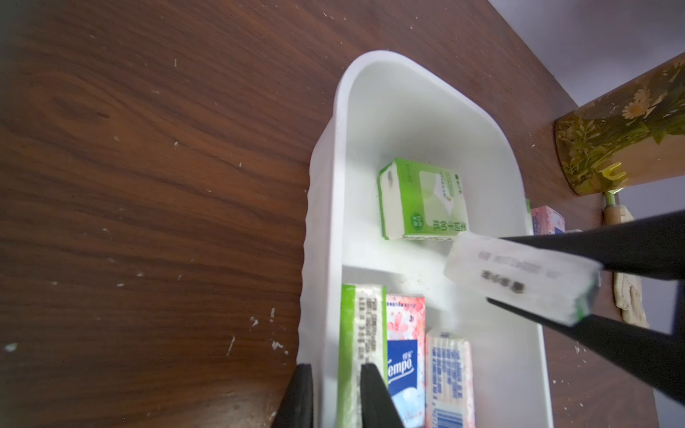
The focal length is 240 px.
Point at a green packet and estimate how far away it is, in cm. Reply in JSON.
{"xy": [419, 189], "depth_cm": 17.4}
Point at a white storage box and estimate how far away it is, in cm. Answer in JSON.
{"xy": [400, 115], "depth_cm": 17.3}
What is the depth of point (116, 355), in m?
0.11
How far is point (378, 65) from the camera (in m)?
0.13
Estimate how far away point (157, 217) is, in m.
0.12
